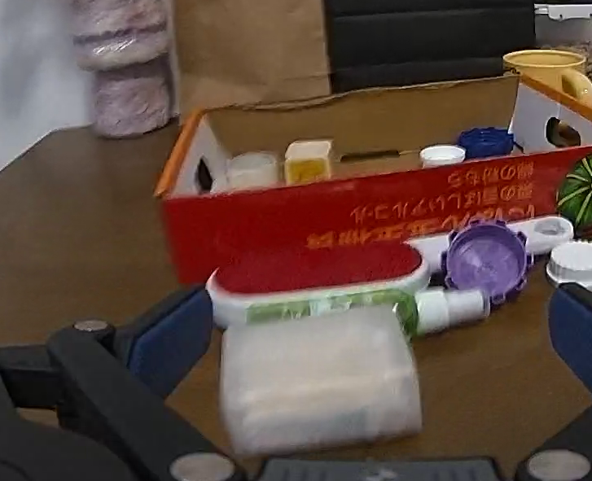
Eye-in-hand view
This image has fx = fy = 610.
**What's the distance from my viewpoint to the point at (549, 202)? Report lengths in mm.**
387mm

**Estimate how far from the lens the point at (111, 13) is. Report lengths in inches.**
28in

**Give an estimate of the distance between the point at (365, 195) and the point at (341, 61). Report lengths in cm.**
40cm

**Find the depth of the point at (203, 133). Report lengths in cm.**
54cm

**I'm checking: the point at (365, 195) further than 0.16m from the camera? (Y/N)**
Y

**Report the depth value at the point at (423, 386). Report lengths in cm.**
30cm

